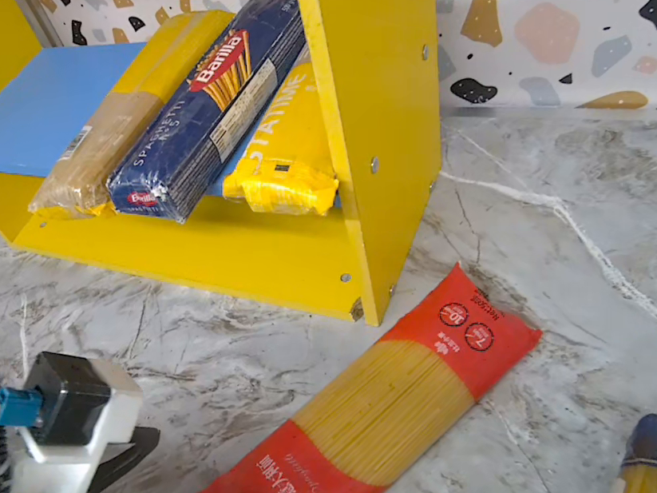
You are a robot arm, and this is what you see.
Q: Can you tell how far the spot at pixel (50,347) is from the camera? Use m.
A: Depth: 0.538m.
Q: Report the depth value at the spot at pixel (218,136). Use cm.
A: 41.4cm or so.
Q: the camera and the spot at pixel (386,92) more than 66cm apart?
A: No.
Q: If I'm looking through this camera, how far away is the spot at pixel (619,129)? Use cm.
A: It's about 58.1cm away.
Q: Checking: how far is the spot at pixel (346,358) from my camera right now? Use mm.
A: It's about 465mm away.
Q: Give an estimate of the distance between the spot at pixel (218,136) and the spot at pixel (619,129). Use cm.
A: roughly 39.3cm
